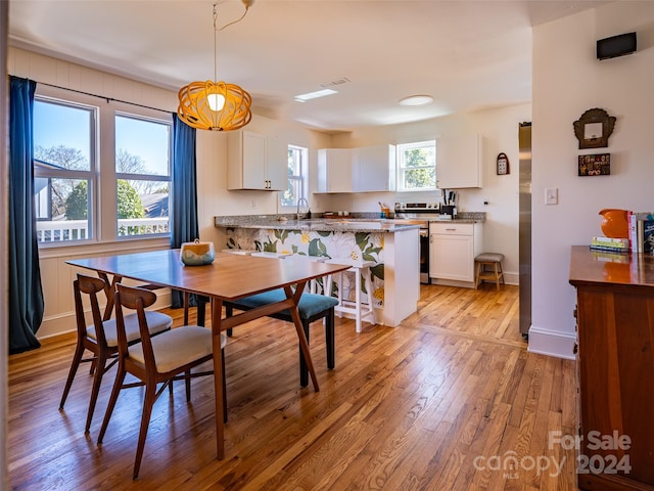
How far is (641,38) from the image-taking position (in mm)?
2395

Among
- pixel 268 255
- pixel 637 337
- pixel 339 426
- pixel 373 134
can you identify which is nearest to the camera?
pixel 637 337

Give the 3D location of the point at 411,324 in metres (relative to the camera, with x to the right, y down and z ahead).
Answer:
(0.80, 0.75, 3.55)

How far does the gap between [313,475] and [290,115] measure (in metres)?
4.76

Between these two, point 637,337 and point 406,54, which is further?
point 406,54

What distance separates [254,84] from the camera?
4027mm

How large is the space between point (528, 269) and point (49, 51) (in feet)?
14.3

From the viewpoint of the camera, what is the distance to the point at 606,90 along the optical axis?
8.21 ft

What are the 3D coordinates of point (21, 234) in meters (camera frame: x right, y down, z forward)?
(-2.42, -0.08, 2.95)

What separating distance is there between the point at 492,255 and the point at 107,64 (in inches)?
194

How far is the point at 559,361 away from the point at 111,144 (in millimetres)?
4284

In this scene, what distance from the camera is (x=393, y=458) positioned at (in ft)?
5.45

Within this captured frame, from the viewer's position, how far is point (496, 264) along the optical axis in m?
4.91

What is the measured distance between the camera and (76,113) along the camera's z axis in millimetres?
3428

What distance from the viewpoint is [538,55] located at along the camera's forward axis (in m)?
2.71

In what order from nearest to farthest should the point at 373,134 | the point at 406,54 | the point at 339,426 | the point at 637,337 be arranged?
the point at 637,337
the point at 339,426
the point at 406,54
the point at 373,134

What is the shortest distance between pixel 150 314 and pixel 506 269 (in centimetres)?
473

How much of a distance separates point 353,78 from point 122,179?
2.58 m

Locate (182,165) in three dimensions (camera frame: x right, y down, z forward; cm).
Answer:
(-160, -89, 412)

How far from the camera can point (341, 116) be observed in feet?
17.9

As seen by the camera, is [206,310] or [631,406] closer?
[631,406]

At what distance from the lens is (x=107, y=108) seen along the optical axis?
141 inches

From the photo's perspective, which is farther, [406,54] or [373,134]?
[373,134]
